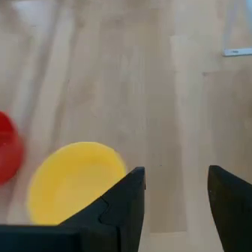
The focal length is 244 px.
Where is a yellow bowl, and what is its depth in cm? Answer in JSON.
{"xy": [71, 181], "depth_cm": 32.8}
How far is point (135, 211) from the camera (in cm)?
7.7
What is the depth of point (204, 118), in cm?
36.7
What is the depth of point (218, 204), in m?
0.090
